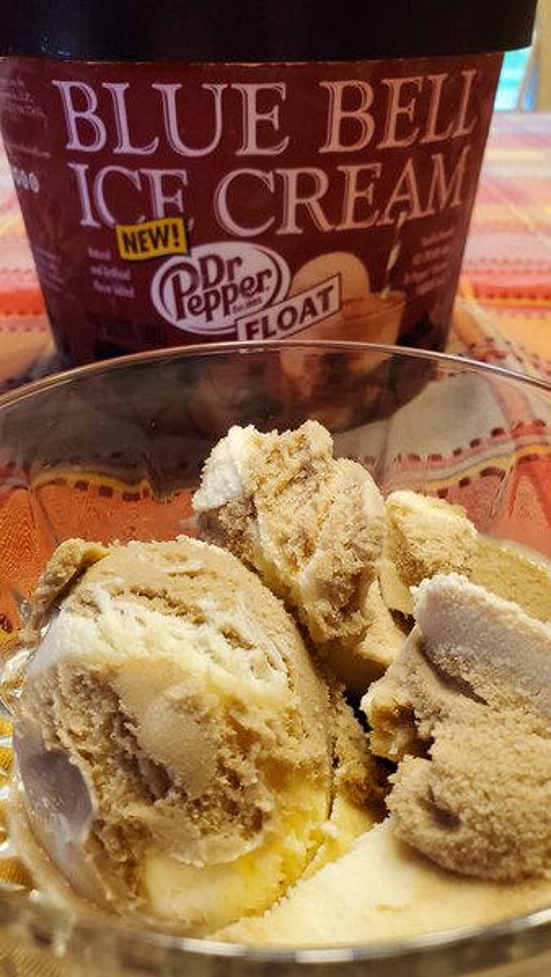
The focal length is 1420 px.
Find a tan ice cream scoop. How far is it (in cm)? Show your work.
Location: (171, 733)
Edges: (126, 547), (220, 922)
Size in the image = √((220 − 126)² + (922 − 547)²) = 387 px
True size ≈ 6.9 cm
Depth = focal length × true size ÷ size in the image = 1420 × 6.9 ÷ 387 = 25.3 cm
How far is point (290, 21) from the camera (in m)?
0.324
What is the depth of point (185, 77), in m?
0.335
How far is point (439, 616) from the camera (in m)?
0.263
